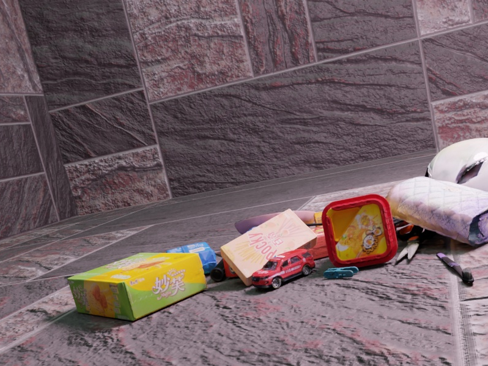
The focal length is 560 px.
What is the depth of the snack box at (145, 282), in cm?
100.6
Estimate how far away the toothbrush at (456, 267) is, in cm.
81.9
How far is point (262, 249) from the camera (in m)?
0.992
